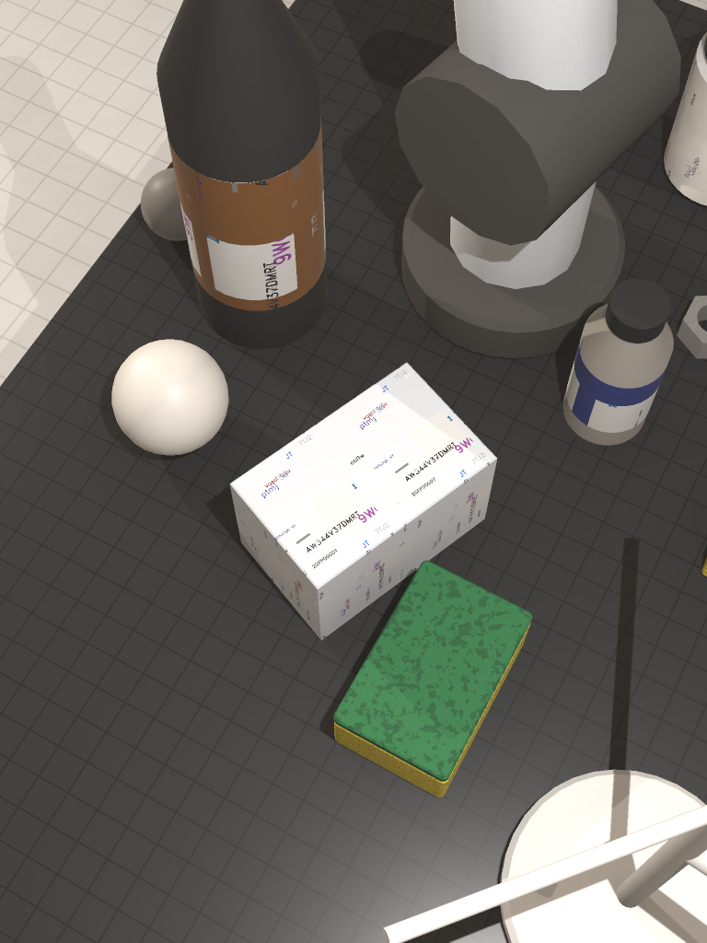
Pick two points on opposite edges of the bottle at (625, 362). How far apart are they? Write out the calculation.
Real size: about 4.6 cm
Edges: (578, 347), (663, 375)
Size in the image = sqrt((663 - 578)^2 + (375 - 347)^2) = 89 px
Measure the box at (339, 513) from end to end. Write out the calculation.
Real size: about 13.1 cm
Edges: (264, 570), (463, 422)
Size in the image = sqrt((463 - 264)^2 + (570 - 422)^2) = 248 px
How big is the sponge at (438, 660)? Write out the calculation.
Real size: about 10.0 cm
Edges: (383, 766), (477, 586)
Size in the image = sqrt((477 - 383)^2 + (766 - 586)^2) = 203 px
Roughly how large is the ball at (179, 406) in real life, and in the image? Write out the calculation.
Real size: about 6.1 cm
Edges: (129, 356), (211, 438)
Size in the image = sqrt((211 - 129)^2 + (438 - 356)^2) = 116 px
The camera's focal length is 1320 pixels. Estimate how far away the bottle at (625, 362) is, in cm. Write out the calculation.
Distance = focal length * real size / size in the image = 1320 * 4.6 / 89 = 68.2 cm
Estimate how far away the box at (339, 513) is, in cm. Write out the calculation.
Distance = focal length * real size / size in the image = 1320 * 13.1 / 248 = 69.7 cm
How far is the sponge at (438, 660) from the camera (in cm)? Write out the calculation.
Distance = focal length * real size / size in the image = 1320 * 10.0 / 203 = 65.0 cm
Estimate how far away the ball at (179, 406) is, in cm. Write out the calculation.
Distance = focal length * real size / size in the image = 1320 * 6.1 / 116 = 69.4 cm
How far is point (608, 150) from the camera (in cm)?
64.0
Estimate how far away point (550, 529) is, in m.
0.71
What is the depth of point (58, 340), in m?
0.77
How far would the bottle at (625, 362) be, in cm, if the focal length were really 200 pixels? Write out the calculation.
Distance = focal length * real size / size in the image = 200 * 4.6 / 89 = 10.3 cm
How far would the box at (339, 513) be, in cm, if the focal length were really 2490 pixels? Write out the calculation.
Distance = focal length * real size / size in the image = 2490 * 13.1 / 248 = 131.5 cm
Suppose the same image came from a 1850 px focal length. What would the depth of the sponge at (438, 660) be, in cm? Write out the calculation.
Distance = focal length * real size / size in the image = 1850 * 10.0 / 203 = 91.1 cm
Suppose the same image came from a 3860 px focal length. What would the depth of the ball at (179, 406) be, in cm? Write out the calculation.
Distance = focal length * real size / size in the image = 3860 * 6.1 / 116 = 203.0 cm
